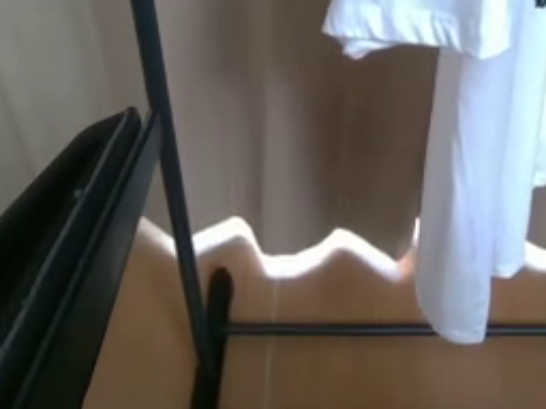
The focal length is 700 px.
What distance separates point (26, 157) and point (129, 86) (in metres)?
0.259

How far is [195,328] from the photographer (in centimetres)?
104.5

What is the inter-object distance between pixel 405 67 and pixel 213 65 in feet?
0.977

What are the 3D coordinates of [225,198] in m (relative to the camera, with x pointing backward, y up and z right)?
(-1.307, 0.013, -0.083)

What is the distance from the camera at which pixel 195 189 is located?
128.0 centimetres

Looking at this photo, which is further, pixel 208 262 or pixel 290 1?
pixel 208 262

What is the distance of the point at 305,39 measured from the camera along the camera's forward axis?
40.13 inches

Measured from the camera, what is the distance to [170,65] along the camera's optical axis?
1081 millimetres

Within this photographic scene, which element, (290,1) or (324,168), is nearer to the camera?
(290,1)

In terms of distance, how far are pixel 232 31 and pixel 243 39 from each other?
0.020 meters

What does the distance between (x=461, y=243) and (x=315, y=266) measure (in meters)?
0.635

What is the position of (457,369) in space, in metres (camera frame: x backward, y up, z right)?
(-1.143, -0.273, 0.306)

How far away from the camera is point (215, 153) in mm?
1220

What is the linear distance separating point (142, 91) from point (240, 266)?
39.1cm

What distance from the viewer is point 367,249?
133.4 centimetres

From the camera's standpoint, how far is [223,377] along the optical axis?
1.160m

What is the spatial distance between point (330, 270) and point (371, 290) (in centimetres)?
8.7

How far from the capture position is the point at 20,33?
106.8 centimetres

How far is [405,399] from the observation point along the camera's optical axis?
3.640 feet

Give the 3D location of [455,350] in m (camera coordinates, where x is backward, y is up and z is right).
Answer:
(-1.170, -0.247, 0.310)
